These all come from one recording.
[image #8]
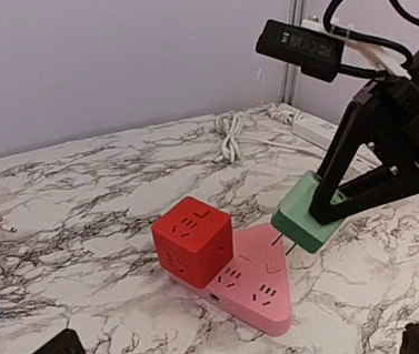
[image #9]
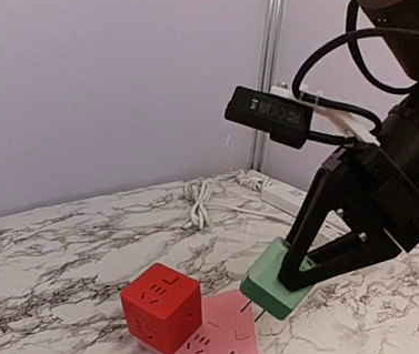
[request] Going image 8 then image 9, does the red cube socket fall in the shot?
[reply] yes
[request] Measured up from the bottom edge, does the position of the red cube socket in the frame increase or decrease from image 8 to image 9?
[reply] decrease
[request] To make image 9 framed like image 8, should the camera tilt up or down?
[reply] down
